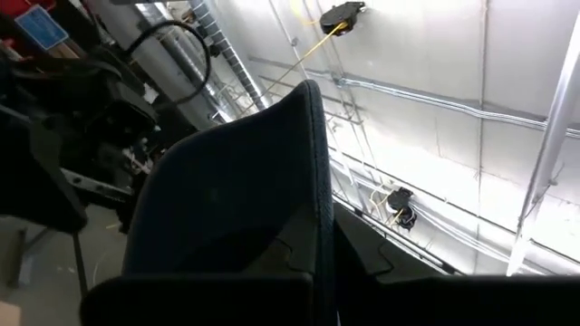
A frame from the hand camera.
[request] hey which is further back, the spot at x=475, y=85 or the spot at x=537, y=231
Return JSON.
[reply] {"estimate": "spot at x=537, y=231"}
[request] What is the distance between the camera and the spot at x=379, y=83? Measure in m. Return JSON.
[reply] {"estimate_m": 3.02}
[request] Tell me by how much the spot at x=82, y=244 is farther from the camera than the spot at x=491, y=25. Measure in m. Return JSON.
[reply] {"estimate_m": 1.07}
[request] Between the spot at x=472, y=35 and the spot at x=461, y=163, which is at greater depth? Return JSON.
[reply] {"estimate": "spot at x=461, y=163"}
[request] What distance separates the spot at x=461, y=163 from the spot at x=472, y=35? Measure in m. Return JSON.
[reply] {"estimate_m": 1.43}
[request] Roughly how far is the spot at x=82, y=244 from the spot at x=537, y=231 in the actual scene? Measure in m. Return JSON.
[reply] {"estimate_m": 4.52}
